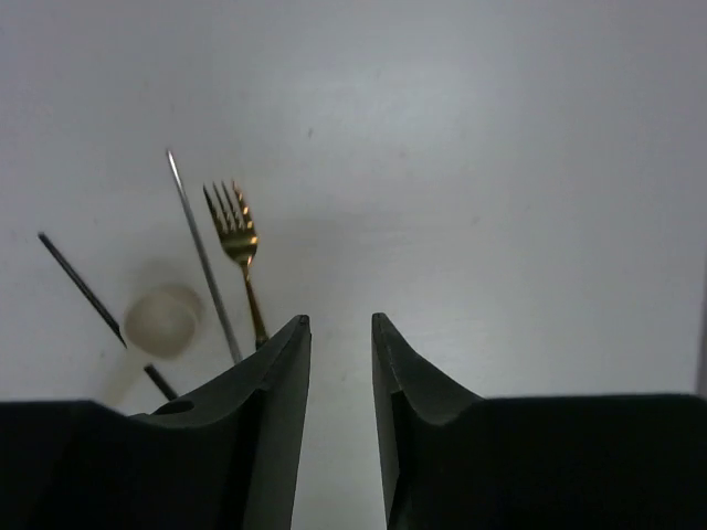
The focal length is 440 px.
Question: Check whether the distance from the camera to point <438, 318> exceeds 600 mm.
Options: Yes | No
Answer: No

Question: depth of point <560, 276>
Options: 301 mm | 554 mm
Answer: 301 mm

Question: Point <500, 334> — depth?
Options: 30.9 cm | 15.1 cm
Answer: 30.9 cm

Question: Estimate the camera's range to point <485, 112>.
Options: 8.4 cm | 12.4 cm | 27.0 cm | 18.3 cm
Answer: 27.0 cm

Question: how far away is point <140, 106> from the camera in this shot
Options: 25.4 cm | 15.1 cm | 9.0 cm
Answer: 25.4 cm

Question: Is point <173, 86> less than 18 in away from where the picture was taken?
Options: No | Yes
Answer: Yes

